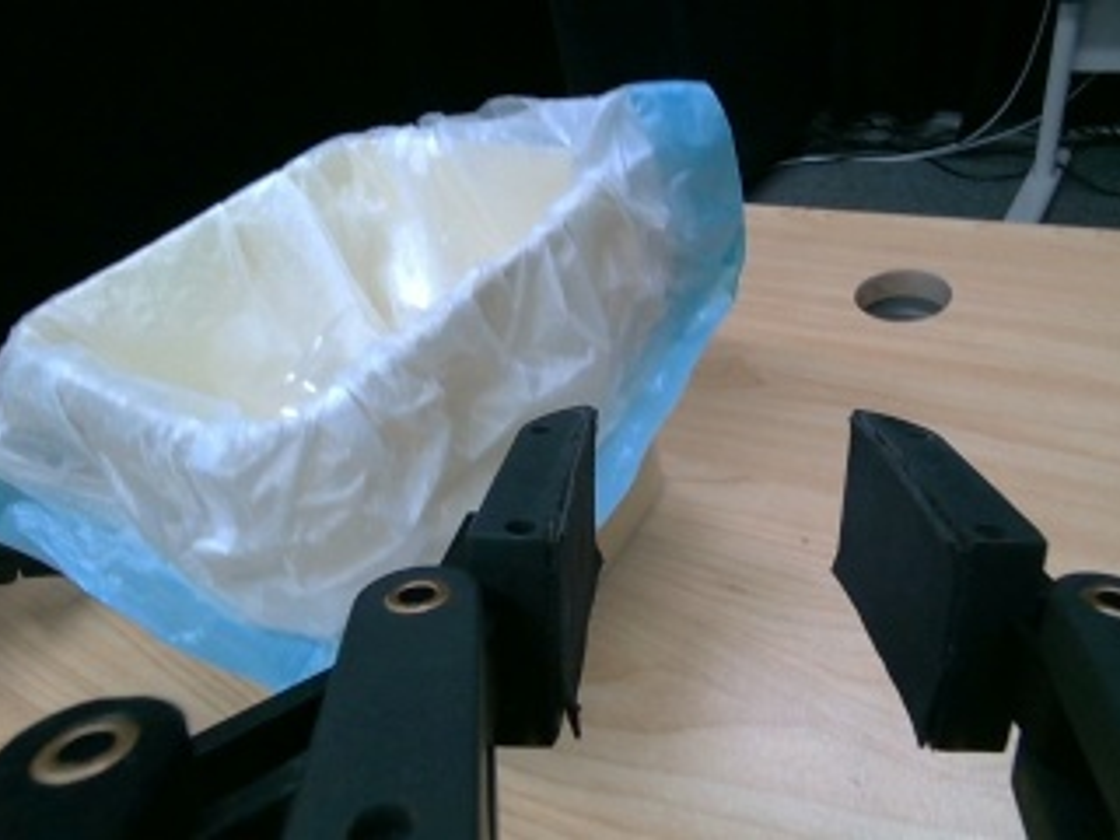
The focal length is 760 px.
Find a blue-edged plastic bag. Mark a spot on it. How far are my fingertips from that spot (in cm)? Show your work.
Where the fingertips would meet: at (716, 464), depth ≈ 11.2 cm
Blue-edged plastic bag: at (341, 418), depth ≈ 17.5 cm
Ahead = object depth - fingertip depth = 17.5 - 11.2 = 6.3 cm
Right of the fingertips ≈ -8.2 cm
Down from the fingertips ≈ -0.7 cm
Distance = sqrt(ahead^2 + right^2 + down^2) = sqrt(6.3^2 + (-8.2)^2 + (-0.7)^2) = 10.4 cm
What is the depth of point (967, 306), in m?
0.390
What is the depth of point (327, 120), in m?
1.216
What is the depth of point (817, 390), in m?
0.364
